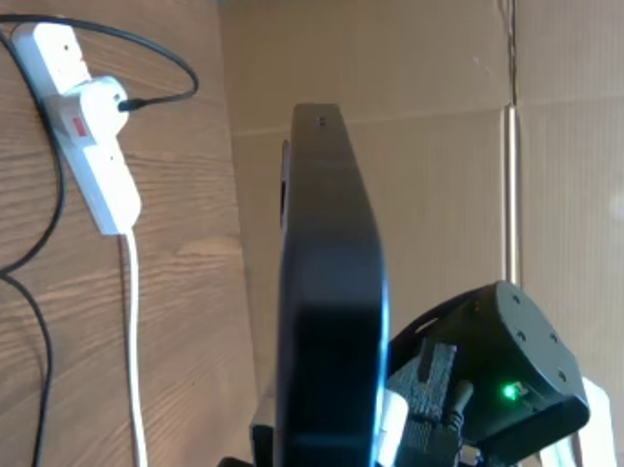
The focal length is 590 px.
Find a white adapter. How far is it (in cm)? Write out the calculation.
Position in the image: (82, 99)
Opposite edges: (50, 24), (136, 217)
Span in pixels = √((136 - 50)² + (217 - 24)²) = 211 px
Physical span ≈ 19.6 cm
Distance = focal length · physical span / span in pixels = 590 · 19.6 / 211 = 54.8 cm
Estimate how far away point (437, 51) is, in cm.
87.2
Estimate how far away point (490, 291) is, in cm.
25.3
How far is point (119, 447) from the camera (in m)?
0.629
